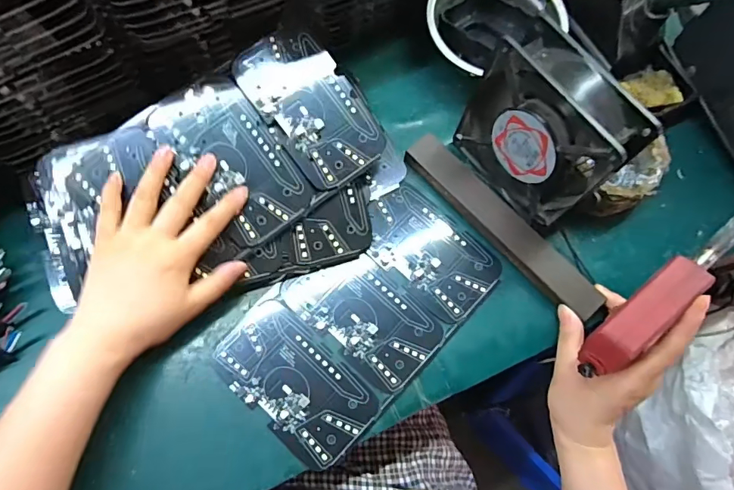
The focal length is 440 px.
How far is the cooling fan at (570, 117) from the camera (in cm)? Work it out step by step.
Opposite edges: (502, 39), (622, 167)
Physical span ≈ 13.9 cm
Span in the image = √((622 - 502)² + (167 - 39)²) = 175 px
Distance from the camera = focal length × physical span / span in the image = 440 × 13.9 / 175 = 34.9 cm
